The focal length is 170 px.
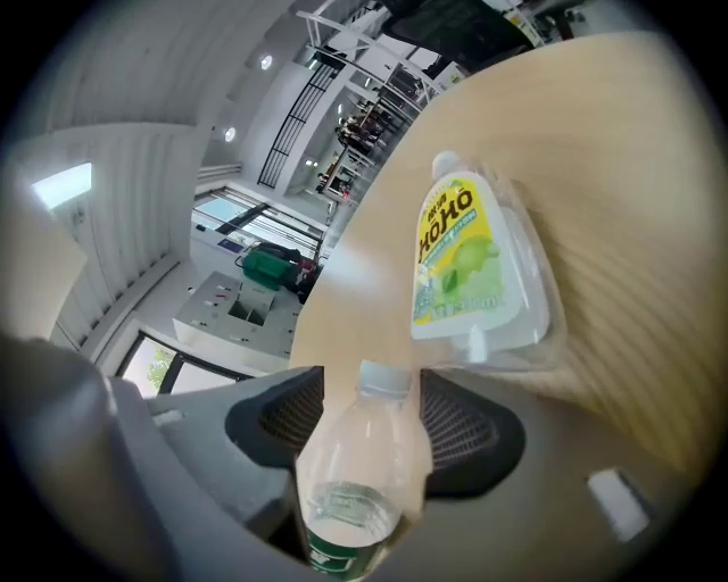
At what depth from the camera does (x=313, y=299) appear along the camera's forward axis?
61.0 cm

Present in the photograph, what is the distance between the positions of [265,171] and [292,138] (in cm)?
151.5

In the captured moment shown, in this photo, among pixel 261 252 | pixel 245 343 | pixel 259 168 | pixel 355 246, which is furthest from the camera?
pixel 259 168

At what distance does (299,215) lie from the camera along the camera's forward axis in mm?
5233

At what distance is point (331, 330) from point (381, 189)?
0.351m

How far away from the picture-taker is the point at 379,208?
35.1 centimetres

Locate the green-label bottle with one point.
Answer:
(360, 455)

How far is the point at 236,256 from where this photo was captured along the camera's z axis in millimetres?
2612

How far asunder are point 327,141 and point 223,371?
7367mm

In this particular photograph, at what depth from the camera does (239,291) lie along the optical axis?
175.7 cm

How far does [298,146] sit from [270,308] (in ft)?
19.509

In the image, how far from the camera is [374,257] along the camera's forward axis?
280 millimetres

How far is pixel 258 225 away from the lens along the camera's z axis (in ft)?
12.979

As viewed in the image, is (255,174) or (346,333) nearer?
(346,333)

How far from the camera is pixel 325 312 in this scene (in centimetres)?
41.3

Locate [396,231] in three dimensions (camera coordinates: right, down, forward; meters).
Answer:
(0.038, -0.083, 0.244)

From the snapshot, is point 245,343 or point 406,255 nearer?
point 406,255

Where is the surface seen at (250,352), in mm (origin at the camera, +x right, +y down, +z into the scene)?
(-1215, 666, 1474)
